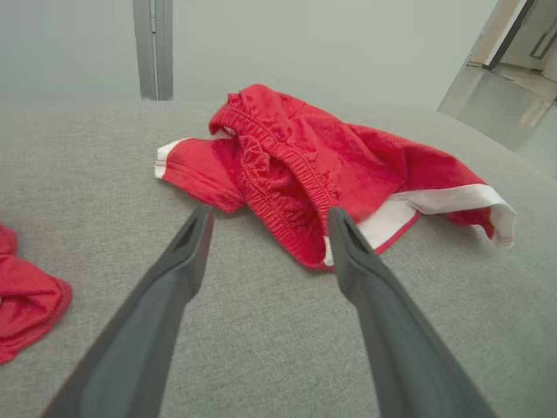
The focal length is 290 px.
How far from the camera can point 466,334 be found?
22.4 centimetres

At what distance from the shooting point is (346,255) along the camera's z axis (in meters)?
0.086

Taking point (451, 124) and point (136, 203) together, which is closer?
point (136, 203)

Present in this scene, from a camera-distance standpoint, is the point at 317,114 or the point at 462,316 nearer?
the point at 462,316

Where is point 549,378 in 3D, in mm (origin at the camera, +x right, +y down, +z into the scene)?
(216, 135, 228)

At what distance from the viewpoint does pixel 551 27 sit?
3682 millimetres

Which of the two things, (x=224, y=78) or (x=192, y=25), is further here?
(x=224, y=78)

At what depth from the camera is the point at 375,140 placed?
0.285m

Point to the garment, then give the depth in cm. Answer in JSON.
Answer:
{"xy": [331, 144], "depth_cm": 29.2}

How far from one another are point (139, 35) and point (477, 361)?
28.73 inches

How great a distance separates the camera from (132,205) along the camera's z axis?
22.3 centimetres

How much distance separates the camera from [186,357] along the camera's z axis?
0.162m

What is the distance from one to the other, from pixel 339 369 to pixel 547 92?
4968 millimetres

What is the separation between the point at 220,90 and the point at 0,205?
1.970 ft

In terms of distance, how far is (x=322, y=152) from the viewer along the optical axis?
269mm

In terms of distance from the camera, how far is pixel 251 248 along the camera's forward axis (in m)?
0.221

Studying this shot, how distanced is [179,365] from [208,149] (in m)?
0.164

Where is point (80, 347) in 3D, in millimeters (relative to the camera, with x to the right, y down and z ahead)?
(-109, 77, 150)
